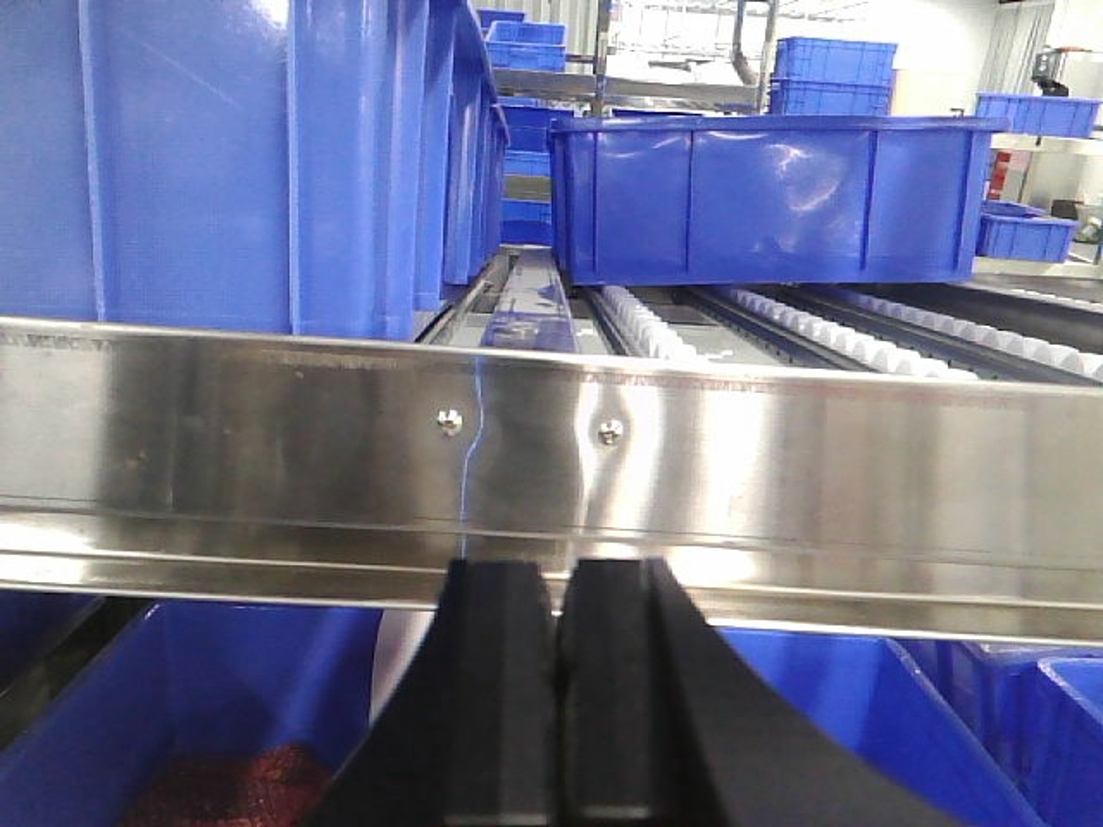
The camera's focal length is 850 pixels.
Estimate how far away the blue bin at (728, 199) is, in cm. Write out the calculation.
True size ≈ 44.2 cm
Opposite edges: (558, 202), (982, 197)
Size in pixels = sqrt((982 - 558)^2 + (202 - 197)^2) = 424 px
Depth = focal length * true size / size in pixels = 850 * 44.2 / 424 = 88.6 cm
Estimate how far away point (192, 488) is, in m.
0.31
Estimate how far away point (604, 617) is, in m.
0.10
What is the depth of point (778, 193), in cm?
88.5
